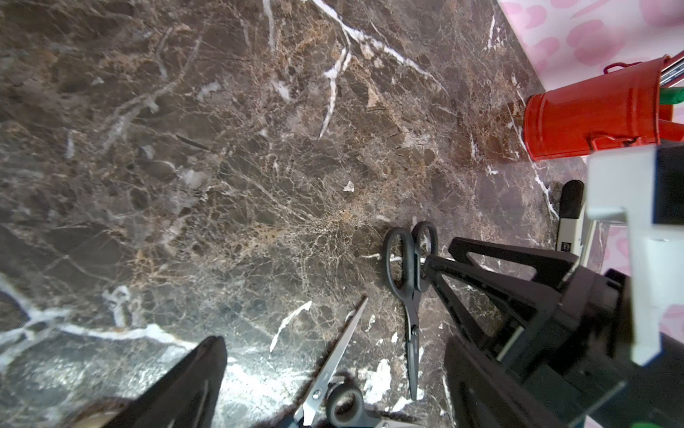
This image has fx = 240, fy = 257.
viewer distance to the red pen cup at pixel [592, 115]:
280 millimetres
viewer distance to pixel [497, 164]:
309 millimetres
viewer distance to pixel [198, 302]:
146 millimetres
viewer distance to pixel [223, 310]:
153 millimetres
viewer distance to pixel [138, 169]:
128 millimetres
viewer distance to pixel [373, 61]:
202 millimetres
